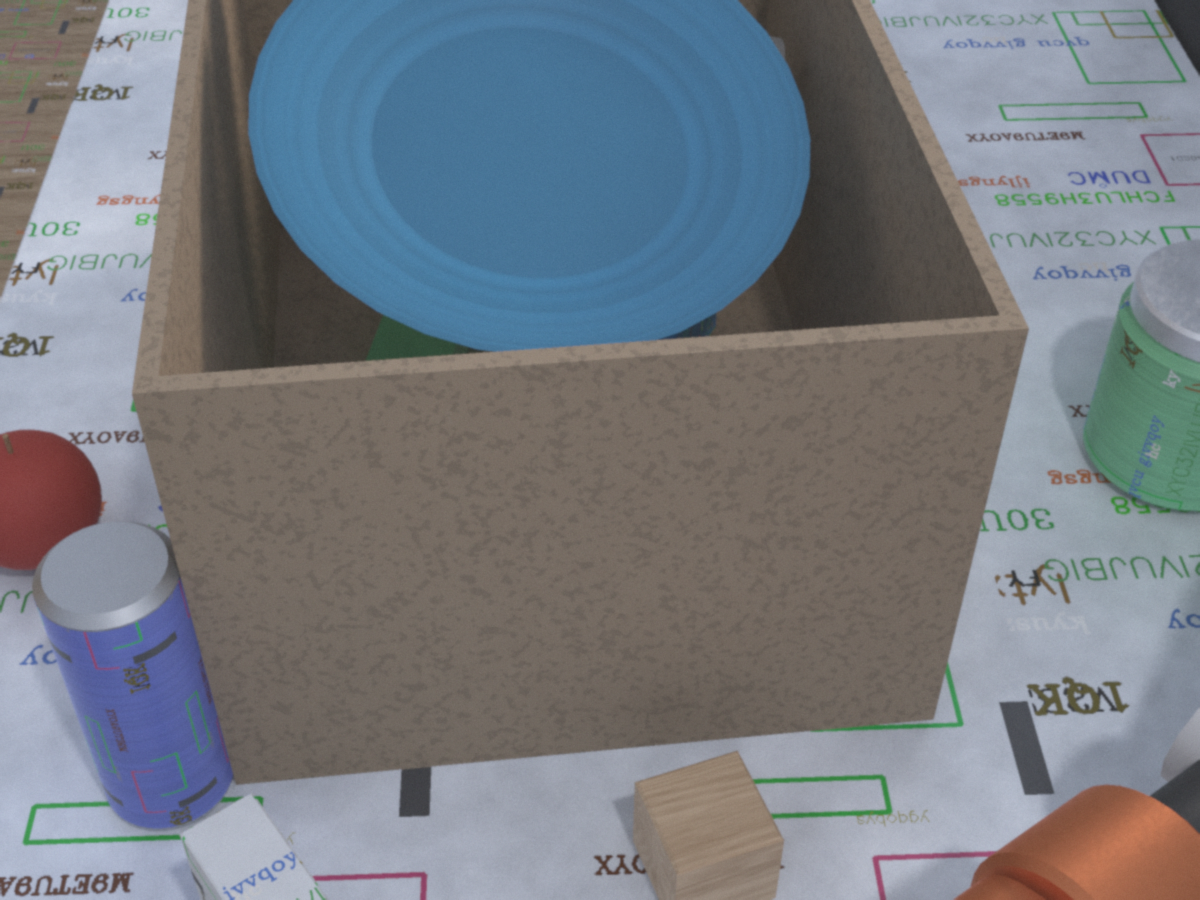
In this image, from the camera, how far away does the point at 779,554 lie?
0.610 m

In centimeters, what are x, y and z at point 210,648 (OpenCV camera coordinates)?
(-14.8, 7.6, 61.0)

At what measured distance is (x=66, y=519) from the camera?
72.9cm

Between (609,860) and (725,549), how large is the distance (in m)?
0.141

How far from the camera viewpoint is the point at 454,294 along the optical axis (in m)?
0.647

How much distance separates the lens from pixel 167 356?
1.788 ft

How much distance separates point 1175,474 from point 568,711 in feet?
1.056

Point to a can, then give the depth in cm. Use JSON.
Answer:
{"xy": [134, 672], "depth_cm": 58.3}

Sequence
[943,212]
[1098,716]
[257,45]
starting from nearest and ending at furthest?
[943,212]
[1098,716]
[257,45]

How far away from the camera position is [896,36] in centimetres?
112.2

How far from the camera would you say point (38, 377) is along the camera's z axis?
2.815 ft

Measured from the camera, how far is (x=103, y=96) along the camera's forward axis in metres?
1.062

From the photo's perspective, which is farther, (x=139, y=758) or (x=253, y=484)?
(x=139, y=758)

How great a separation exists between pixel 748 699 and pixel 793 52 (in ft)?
1.157

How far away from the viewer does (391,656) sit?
62.5cm

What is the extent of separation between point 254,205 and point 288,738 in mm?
305

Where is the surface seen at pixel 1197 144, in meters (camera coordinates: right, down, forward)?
(0.382, -0.196, 1.025)

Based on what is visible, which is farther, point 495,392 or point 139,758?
point 139,758
